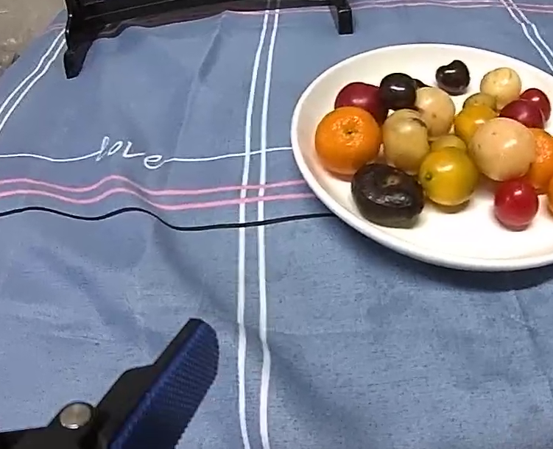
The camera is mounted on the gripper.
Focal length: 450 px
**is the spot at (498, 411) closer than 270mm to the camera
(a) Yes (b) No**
(a)

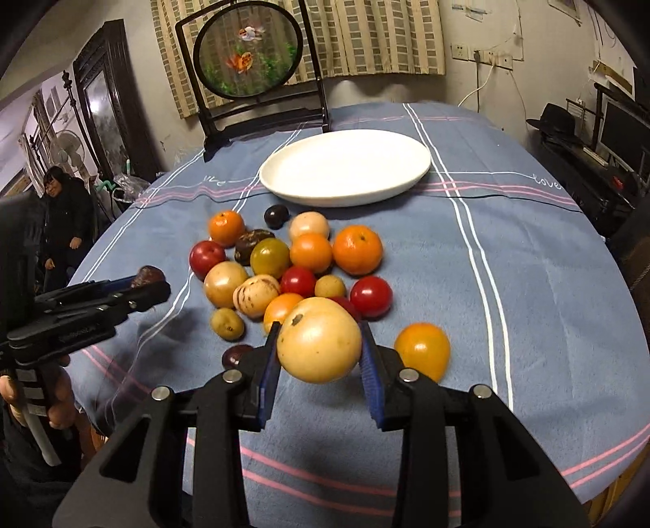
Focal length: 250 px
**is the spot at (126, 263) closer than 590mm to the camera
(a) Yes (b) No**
(a)

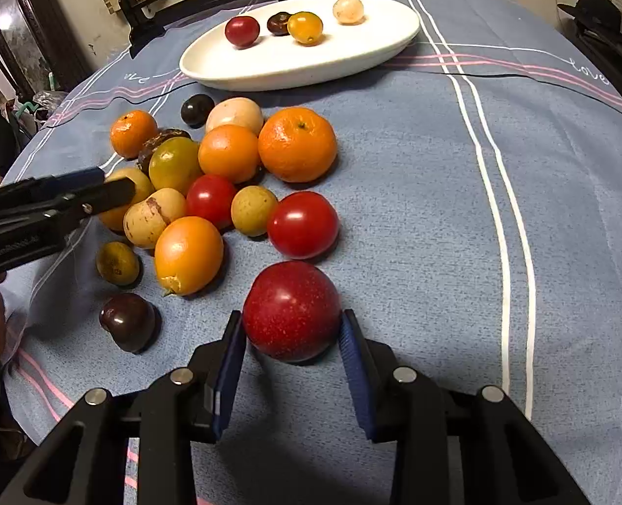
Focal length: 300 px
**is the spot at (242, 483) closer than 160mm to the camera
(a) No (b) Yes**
(b)

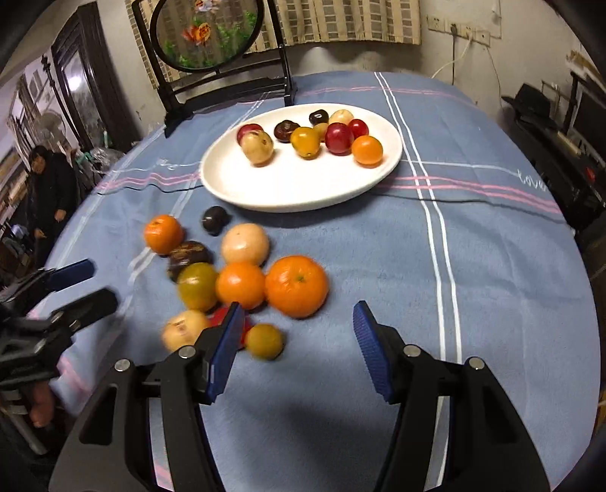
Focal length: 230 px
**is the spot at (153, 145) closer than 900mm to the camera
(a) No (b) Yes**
(b)

